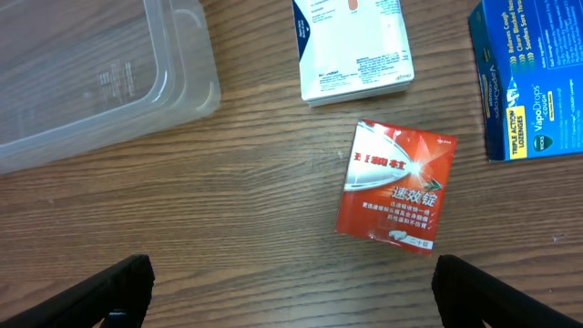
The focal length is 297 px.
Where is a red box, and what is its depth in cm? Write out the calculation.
Pixel: (396, 186)
Edges: (382, 241), (407, 128)
Span in the image = sqrt((407 - 382)^2 + (241 - 128)^2) = 116 px
Real span ≈ 8.2 cm
Depth = focal length * real span / span in the image = 297 * 8.2 / 116 = 21.0 cm
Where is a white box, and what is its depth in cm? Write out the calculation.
Pixel: (354, 46)
Edges: (299, 54), (408, 43)
Span in the image = sqrt((408 - 299)^2 + (54 - 43)^2) = 110 px
Real span ≈ 7.7 cm
Depth = focal length * real span / span in the image = 297 * 7.7 / 110 = 20.8 cm
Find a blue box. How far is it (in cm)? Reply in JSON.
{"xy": [533, 78], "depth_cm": 18.8}
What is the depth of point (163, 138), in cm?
29.2
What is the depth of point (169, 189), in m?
0.292
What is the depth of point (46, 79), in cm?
32.6
